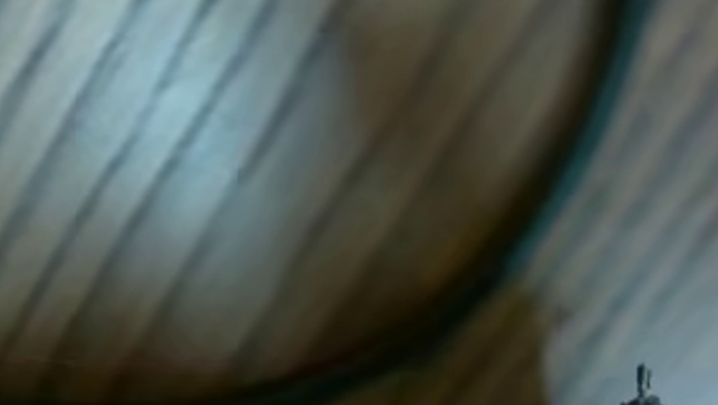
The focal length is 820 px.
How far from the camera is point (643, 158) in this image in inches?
4.35

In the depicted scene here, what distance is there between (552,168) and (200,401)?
5.7 centimetres

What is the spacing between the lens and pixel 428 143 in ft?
0.360

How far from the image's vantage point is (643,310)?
114 millimetres

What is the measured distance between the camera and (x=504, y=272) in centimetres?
11.3

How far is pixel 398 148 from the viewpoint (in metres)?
0.110

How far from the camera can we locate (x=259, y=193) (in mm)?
111

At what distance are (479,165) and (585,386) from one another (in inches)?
1.28

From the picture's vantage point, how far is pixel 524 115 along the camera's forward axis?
0.109 meters

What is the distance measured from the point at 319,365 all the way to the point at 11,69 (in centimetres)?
5.9

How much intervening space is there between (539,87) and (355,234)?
30 mm

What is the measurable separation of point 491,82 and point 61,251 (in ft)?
0.207

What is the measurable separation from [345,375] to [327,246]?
0.018 metres

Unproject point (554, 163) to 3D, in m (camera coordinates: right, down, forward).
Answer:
(0.025, -0.005, 0.110)

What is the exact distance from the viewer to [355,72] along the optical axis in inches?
4.26

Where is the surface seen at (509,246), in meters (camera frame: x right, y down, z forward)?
(0.019, 0.006, 0.112)

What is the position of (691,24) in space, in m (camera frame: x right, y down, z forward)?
(0.041, -0.022, 0.108)

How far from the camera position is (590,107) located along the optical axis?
109mm
